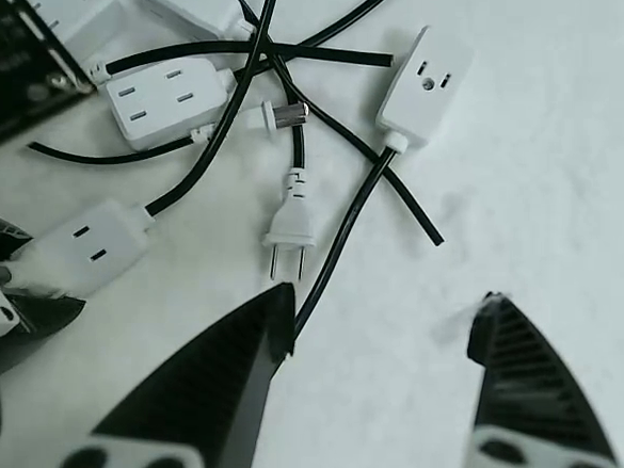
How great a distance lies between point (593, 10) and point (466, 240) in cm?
13.9

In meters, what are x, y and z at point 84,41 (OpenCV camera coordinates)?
(-0.101, -0.086, 0.219)

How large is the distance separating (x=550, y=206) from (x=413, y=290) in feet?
0.258

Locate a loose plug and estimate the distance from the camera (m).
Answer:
[292, 222], 0.220 m

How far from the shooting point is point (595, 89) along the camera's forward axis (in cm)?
23.7

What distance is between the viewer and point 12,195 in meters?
0.225

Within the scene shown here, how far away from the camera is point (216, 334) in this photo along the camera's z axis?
0.111 meters

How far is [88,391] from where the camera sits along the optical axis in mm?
212

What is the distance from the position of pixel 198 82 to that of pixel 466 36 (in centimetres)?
13.3

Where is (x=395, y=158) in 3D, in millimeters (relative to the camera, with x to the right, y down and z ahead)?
(40, -36, 230)

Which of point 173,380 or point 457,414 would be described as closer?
point 173,380

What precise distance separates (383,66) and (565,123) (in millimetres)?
94

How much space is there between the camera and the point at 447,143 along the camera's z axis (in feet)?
0.760

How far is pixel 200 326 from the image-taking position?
0.713 feet

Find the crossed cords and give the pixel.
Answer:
(346, 230)

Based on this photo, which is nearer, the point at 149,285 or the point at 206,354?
the point at 206,354

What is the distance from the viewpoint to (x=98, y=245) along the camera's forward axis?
0.207 meters

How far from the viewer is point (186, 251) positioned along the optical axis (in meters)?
0.222

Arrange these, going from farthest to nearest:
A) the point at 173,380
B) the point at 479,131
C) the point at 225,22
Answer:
the point at 479,131
the point at 225,22
the point at 173,380
